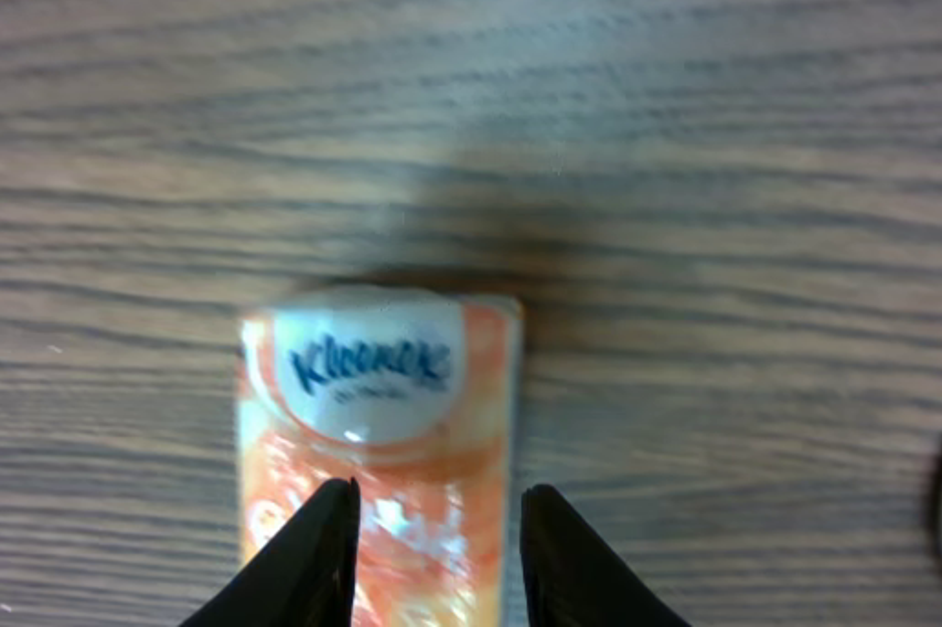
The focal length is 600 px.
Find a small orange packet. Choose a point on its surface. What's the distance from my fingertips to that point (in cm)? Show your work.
Where the fingertips would meet: at (443, 513), depth ≈ 9.5 cm
Small orange packet: at (379, 373), depth ≈ 10.4 cm
Forward = object depth − fingertip depth = 10.4 − 9.5 = 0.9 cm
Right of the fingertips ≈ -1.1 cm
Down from the fingertips ≈ -2.1 cm
Distance = √(forward² + right² + down²) = √(0.9² + (-1.1)² + (-2.1)²) = 2.5 cm
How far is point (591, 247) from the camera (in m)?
0.13
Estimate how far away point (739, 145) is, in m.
0.12
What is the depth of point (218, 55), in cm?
12.6
